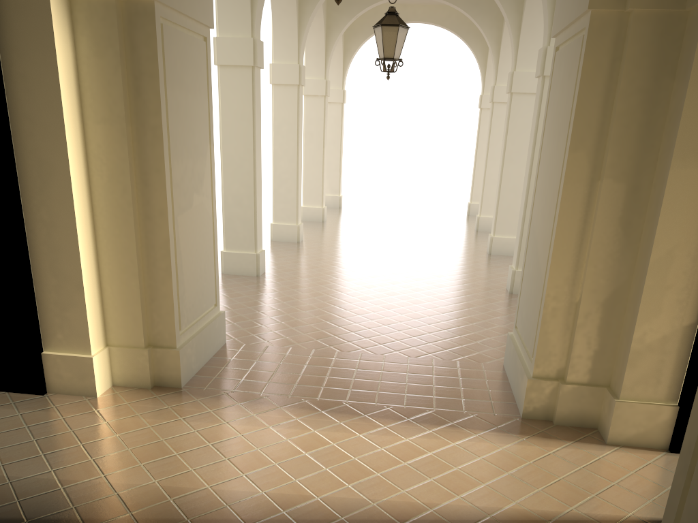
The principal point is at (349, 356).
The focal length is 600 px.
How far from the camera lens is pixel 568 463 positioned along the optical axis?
16.8 feet

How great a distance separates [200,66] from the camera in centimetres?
621

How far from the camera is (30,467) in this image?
186 inches

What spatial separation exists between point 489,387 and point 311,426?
7.26 ft

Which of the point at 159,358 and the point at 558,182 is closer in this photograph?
the point at 558,182

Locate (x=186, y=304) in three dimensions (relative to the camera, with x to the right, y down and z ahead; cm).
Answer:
(-173, -56, 635)

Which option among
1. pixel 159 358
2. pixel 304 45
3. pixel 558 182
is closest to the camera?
pixel 558 182

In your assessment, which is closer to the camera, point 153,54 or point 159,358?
point 153,54

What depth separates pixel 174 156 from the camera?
18.9ft

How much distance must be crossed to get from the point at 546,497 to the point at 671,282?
6.89 feet

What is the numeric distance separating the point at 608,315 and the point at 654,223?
0.91 metres

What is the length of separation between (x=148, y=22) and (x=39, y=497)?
4.02 meters

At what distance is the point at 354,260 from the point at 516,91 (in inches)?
202

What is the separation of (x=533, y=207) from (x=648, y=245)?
1.75m

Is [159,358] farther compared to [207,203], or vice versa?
[207,203]

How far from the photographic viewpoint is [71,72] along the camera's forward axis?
5171 millimetres

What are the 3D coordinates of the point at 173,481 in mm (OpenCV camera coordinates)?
(-1360, 966, 4626)

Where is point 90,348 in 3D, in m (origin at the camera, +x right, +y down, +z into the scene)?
(-2.53, -0.08, 5.85)

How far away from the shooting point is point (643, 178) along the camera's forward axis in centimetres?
500

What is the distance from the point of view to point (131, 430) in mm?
5370

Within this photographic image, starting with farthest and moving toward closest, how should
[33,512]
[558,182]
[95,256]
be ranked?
[95,256]
[558,182]
[33,512]

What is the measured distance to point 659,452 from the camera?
17.6 ft

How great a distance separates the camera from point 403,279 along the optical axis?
11.4 meters
